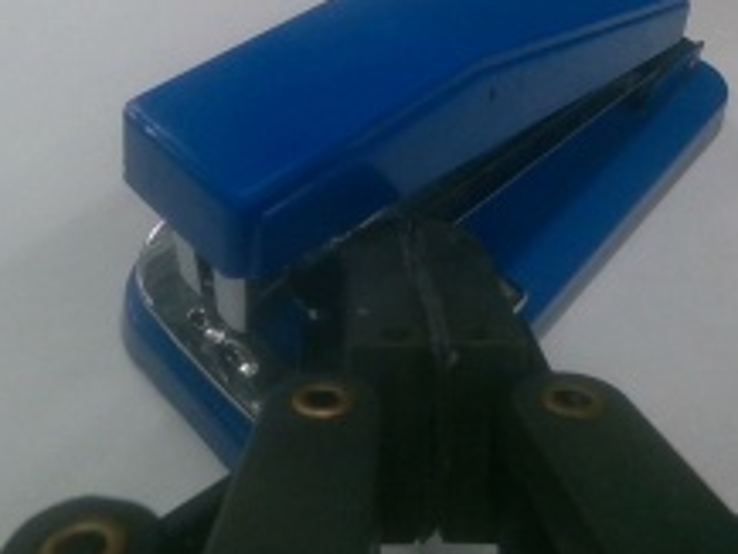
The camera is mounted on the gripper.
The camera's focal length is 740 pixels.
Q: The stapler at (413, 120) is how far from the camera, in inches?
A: Approximately 3 inches.
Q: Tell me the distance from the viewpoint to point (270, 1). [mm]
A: About 188 millimeters.
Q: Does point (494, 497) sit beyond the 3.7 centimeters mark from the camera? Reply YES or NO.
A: YES
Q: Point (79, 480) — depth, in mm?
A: 114 millimeters from the camera.
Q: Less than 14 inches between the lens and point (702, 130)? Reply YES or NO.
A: YES
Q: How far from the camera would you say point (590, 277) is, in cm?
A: 14 centimeters or so.
